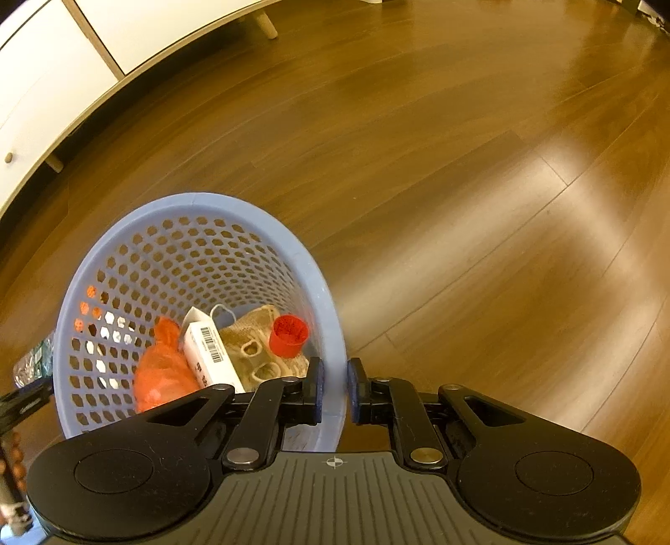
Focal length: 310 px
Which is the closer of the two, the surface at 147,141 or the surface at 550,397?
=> the surface at 550,397
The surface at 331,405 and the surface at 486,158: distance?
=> approximately 18.3 inches
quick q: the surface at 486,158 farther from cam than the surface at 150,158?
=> nope
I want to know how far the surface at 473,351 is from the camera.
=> approximately 14.0 inches
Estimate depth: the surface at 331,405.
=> approximately 4.8 inches
